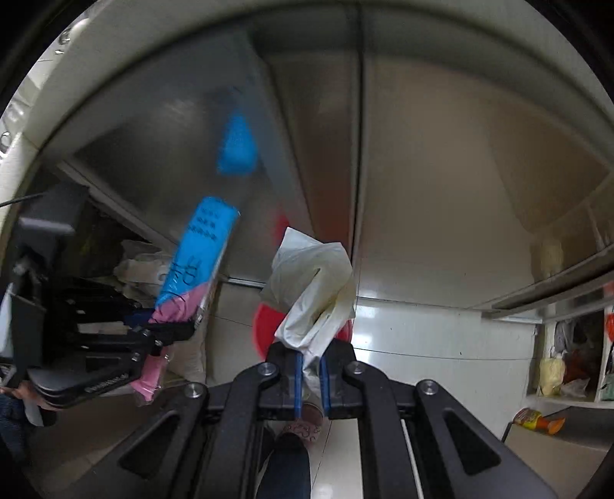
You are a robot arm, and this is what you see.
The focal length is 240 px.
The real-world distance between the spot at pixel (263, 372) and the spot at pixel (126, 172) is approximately 23.6 cm.
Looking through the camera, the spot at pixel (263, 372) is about 7.4 cm away.
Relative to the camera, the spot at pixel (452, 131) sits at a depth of 9.9 cm.
